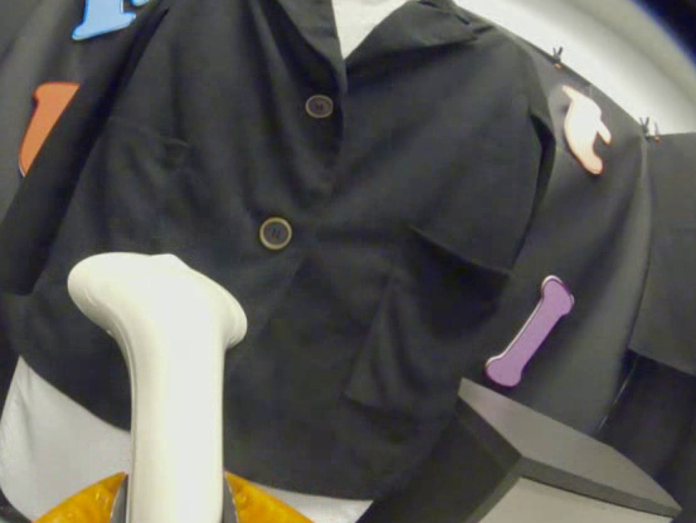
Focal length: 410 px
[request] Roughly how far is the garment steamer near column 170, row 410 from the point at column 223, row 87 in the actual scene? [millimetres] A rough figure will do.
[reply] 306
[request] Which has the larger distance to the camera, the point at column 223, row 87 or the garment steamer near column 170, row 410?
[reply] point at column 223, row 87
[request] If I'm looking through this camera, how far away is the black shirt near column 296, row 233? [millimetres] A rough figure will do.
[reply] 297
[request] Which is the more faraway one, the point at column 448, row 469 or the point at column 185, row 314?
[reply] point at column 448, row 469
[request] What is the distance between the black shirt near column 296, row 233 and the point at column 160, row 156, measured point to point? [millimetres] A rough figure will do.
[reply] 130
